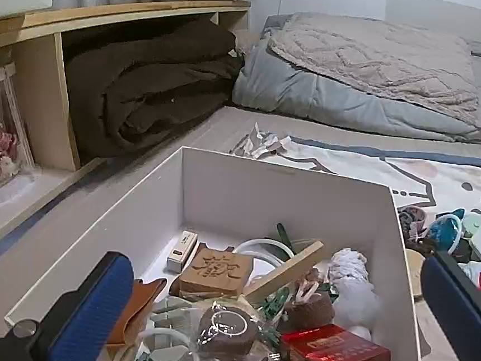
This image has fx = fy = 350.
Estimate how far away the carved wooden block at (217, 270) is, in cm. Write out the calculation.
Real size ≈ 7.1 cm
Endpoints: (184, 268), (251, 272)
Size in pixels = √((251 - 184)² + (272 - 268)²) = 67 px
Distance from the camera = focal length × real size / size in pixels = 350 × 7.1 / 67 = 37.1 cm
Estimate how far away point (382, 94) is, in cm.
95.1
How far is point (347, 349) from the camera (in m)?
0.23
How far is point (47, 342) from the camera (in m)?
0.06
